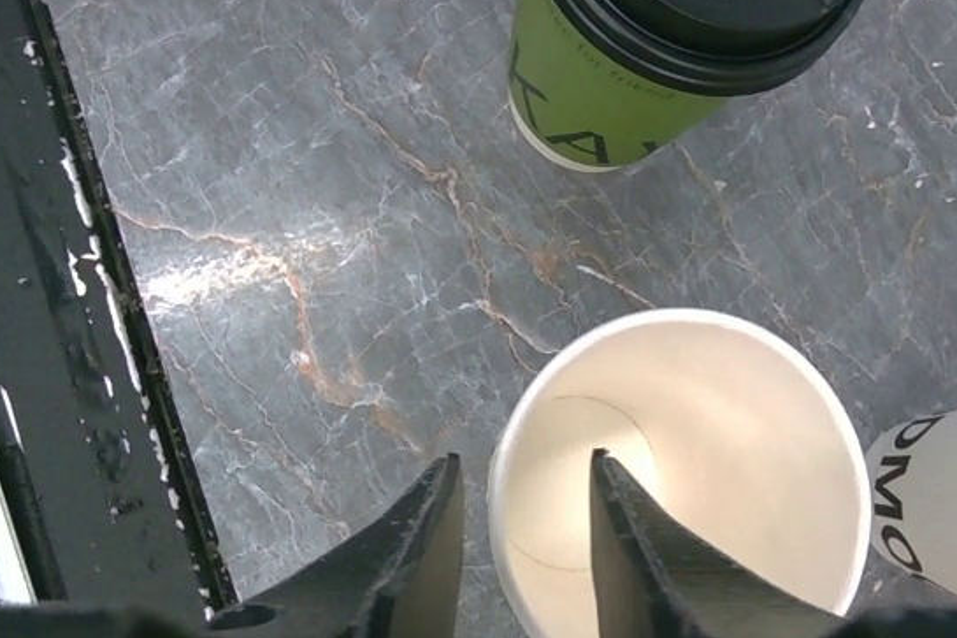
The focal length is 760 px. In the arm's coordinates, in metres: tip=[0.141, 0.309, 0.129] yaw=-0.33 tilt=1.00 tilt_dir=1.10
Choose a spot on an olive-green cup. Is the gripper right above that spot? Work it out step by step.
Olive-green cup: at (648, 41)
Spot straight below the gripper: (455, 467)
Error right in the image ≈ 0.031 m
Error up in the image ≈ 0.098 m
Image right, in the arm's axes = (cos(yaw), sin(yaw)) = (cos(-0.33), sin(-0.33)) = (0.946, -0.324)
Image up, in the arm's axes = (-sin(yaw), cos(yaw)) = (0.324, 0.946)
Move = error right * image right + error up * image up = 0.031 * (0.946, -0.324) + 0.098 * (0.324, 0.946) = (0.061, 0.083) m
New position = tip + move = (0.141, 0.309) + (0.061, 0.083) = (0.202, 0.392) m
Distance to move = sqrt(0.061^2 + 0.083^2) = 0.103 m
Lined up (within 0.02 m)? 0.103 >= 0.02, so no
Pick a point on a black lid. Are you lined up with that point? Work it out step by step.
Black lid: at (715, 29)
Spot straight below the gripper: (455, 467)
Error right in the image ≈ 0.043 m
Error up in the image ≈ 0.098 m
Image right, in the arm's axes = (cos(yaw), sin(yaw)) = (cos(-0.33), sin(-0.33)) = (0.946, -0.324)
Image up, in the arm's axes = (-sin(yaw), cos(yaw)) = (0.324, 0.946)
Move = error right * image right + error up * image up = 0.043 * (0.946, -0.324) + 0.098 * (0.324, 0.946) = (0.072, 0.079) m
New position = tip + move = (0.141, 0.309) + (0.072, 0.079) = (0.213, 0.388) m
Distance to move = sqrt(0.072^2 + 0.079^2) = 0.107 m
Lined up (within 0.02 m)? 0.107 >= 0.02, so no
